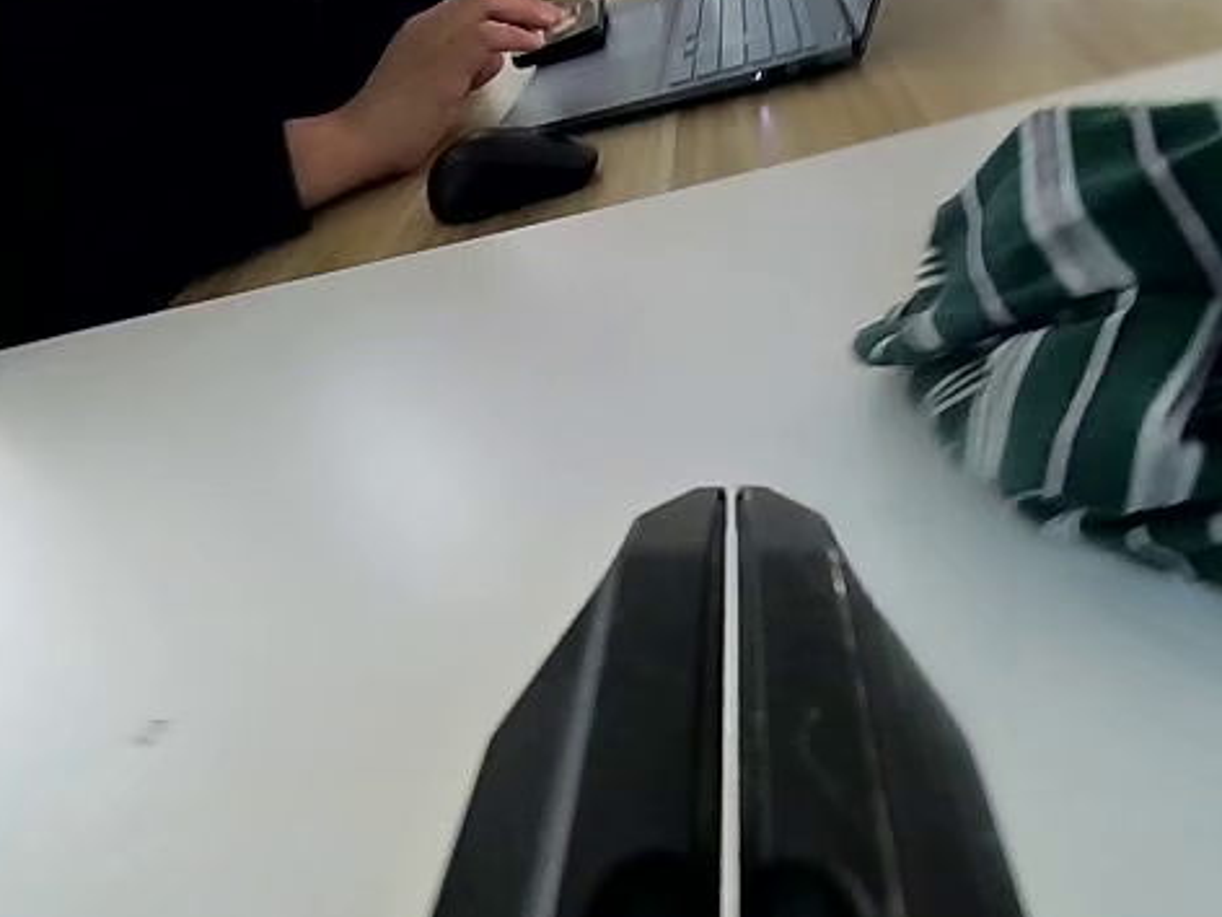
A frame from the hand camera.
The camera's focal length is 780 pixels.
Question: Treated as a south-up map, would the black mouse lie to the south of the laptop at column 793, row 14?
[1] yes
[2] no
Answer: 2

Question: If this shot were printed on clear film and looked at from the front, would the laptop appear on the right or left of the black mouse?
[1] right
[2] left
Answer: 1

Question: Measuring how far the black mouse is from the laptop, with the tape's end hooked on the black mouse, which way does the tape run across the photo: right or left?
[1] left
[2] right
Answer: 2

Question: If the gripper ignored the item closer to the image's bottom edge, which of the laptop or the black mouse would it pick?
[1] the black mouse
[2] the laptop
Answer: 2

